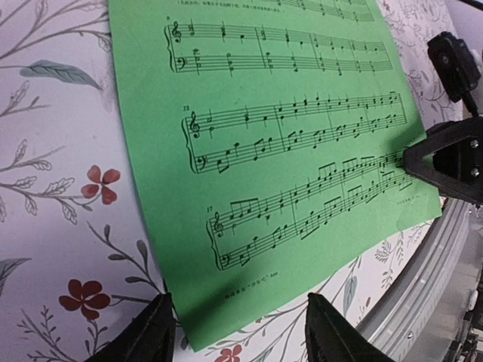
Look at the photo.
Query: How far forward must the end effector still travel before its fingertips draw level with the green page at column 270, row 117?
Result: approx. 5.9 cm
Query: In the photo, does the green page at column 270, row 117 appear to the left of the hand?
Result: nope
